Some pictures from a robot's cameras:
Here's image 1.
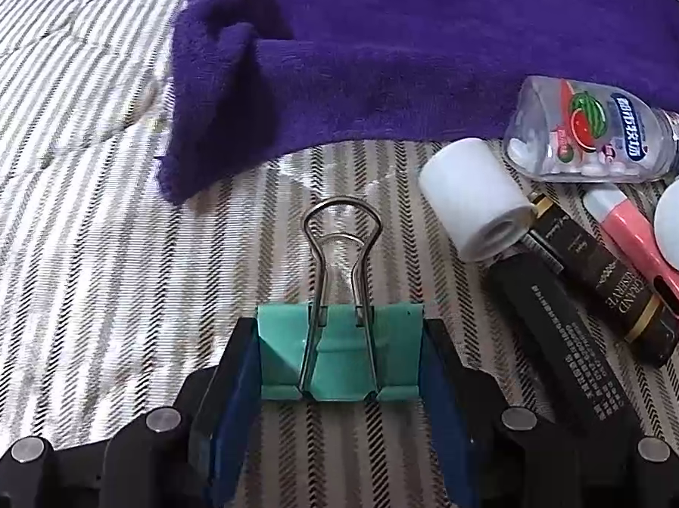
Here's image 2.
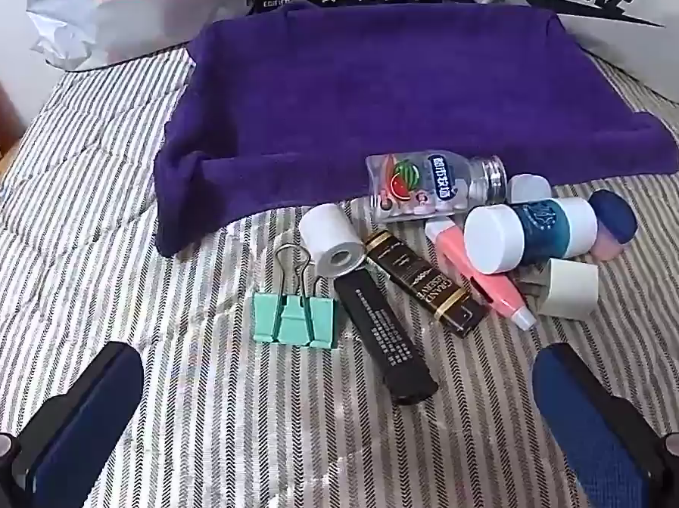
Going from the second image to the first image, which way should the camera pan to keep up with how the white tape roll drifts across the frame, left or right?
Right.

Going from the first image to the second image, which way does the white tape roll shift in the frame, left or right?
Left.

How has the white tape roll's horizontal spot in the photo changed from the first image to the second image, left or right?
Left.

